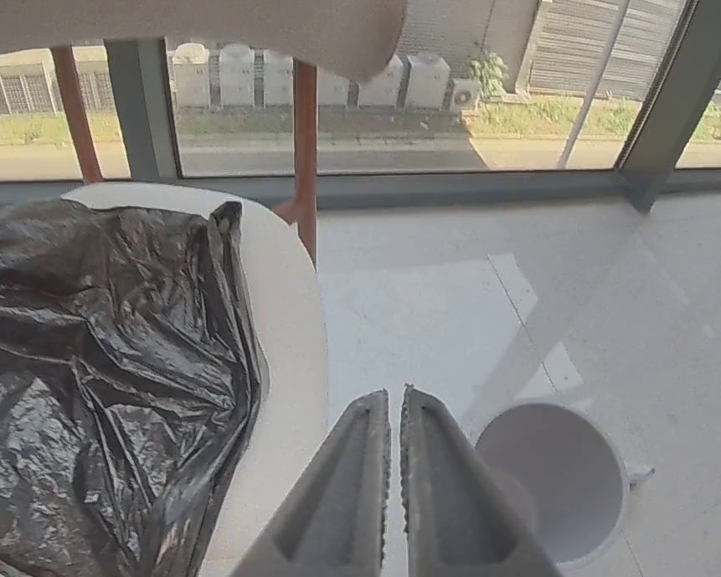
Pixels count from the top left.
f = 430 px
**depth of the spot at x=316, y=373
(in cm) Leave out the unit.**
37.9

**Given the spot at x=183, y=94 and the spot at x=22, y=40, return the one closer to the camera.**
spot at x=22, y=40

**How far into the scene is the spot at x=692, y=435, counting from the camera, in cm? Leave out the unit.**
80.4

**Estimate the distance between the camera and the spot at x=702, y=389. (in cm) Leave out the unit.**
87.3

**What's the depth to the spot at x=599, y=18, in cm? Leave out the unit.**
87.2

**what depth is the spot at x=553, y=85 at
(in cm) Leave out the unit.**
100.6

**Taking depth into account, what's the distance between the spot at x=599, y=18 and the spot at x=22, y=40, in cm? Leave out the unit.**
119.8

